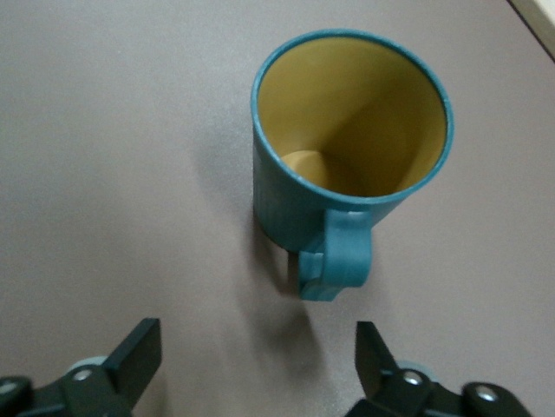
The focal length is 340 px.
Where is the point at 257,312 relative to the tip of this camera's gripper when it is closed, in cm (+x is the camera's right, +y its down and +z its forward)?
(-0.2, -0.5, 2.8)

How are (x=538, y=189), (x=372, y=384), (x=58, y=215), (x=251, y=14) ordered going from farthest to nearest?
(x=251, y=14)
(x=538, y=189)
(x=58, y=215)
(x=372, y=384)

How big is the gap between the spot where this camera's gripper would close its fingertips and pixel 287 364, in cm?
3.2

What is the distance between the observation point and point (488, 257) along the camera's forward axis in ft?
0.715

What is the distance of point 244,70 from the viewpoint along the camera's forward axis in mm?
255

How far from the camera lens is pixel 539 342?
0.201 metres

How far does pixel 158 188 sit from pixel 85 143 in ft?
0.195

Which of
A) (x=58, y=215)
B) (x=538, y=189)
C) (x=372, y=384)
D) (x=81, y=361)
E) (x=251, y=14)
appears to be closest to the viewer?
(x=372, y=384)

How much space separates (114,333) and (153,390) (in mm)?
37

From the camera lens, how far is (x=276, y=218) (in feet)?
0.560

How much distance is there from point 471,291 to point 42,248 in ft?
0.850

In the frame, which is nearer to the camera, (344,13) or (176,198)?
(176,198)

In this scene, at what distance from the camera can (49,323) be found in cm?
17.9

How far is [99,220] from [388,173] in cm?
17.4

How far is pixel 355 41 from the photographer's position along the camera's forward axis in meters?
0.148

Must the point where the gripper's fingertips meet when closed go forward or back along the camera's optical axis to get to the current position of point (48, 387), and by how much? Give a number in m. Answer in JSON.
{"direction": "back", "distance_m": 0.056}

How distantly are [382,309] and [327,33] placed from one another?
5.97 inches

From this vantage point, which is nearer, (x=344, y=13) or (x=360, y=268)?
(x=360, y=268)

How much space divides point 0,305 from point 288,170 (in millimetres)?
177

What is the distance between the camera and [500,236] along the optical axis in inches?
8.83

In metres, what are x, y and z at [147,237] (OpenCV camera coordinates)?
(-0.079, 0.015, 0.201)

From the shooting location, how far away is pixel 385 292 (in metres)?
0.204

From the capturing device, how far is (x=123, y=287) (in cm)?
18.9

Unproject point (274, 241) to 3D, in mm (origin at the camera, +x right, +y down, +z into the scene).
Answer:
(-4, 17, 203)

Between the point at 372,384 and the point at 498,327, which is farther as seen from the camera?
the point at 498,327

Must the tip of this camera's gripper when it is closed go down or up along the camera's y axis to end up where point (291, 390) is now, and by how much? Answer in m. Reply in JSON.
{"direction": "down", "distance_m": 0.033}

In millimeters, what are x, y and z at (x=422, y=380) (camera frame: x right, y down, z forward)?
(44, 52, 102)
